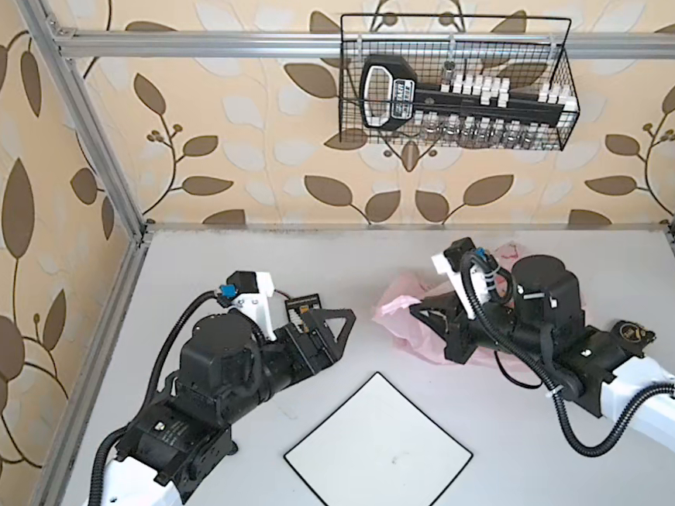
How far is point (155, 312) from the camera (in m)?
1.100
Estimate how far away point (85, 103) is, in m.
1.029
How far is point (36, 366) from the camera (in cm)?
93.1
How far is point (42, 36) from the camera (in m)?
0.915
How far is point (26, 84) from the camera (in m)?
0.900
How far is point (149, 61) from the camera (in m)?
0.980
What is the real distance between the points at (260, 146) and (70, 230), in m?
0.373
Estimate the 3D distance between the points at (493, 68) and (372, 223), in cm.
43.3
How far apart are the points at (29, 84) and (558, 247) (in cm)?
101.8
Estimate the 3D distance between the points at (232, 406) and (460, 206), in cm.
79.3
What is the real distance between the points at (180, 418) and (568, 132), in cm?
68.9
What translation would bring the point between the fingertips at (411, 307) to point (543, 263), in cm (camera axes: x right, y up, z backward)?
13.7, 5.4, 14.5
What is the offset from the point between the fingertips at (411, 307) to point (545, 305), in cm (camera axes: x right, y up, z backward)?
13.2, 0.8, 16.9
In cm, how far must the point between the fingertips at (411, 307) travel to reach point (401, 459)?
27.5
